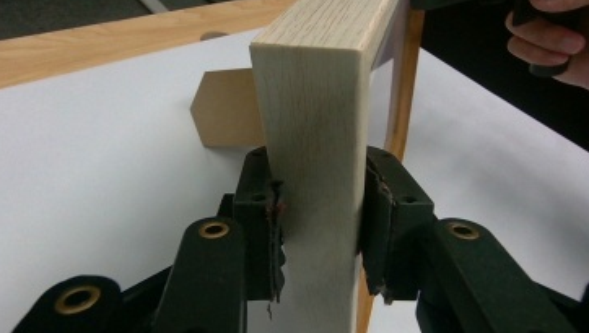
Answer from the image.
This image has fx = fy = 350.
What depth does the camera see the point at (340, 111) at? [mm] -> The range from the camera to the point at (340, 111) is 74mm.
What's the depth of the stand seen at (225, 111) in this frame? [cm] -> Measured from the camera, the stand seen at (225, 111) is 27.1cm away.
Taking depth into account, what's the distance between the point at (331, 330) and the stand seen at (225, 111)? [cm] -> As the crow flies, the point at (331, 330) to the stand seen at (225, 111) is 19.4cm.
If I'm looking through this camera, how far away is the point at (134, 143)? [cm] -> Relative to the camera, the point at (134, 143) sits at a depth of 27.3cm.
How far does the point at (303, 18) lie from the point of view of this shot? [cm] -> The point at (303, 18) sits 8.3cm from the camera.
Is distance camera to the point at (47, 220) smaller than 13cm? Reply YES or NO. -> NO.
